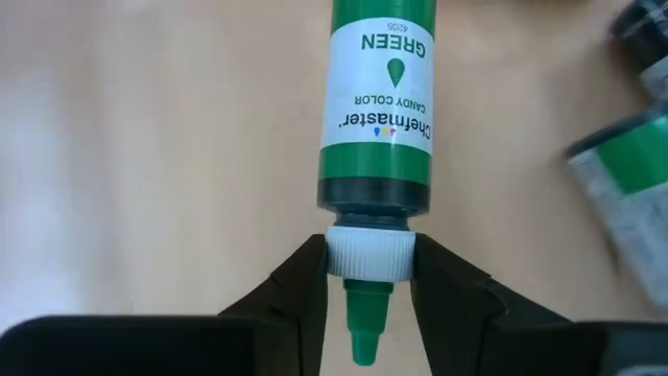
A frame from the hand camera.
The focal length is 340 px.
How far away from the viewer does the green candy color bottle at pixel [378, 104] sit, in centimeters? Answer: 9.4 centimeters
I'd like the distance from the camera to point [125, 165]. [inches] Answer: 8.4 inches
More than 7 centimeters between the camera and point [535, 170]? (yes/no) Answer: yes
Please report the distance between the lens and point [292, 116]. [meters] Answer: 0.183 meters
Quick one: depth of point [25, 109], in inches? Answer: 9.6 inches
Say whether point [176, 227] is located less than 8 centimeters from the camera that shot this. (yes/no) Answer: no
